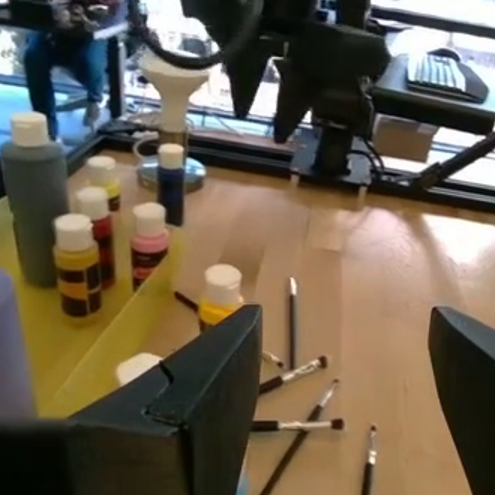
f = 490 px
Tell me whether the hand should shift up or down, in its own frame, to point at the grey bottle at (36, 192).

Down.

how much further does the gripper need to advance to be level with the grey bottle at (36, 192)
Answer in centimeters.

30.9 centimeters.

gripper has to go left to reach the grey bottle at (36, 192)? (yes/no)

Yes.

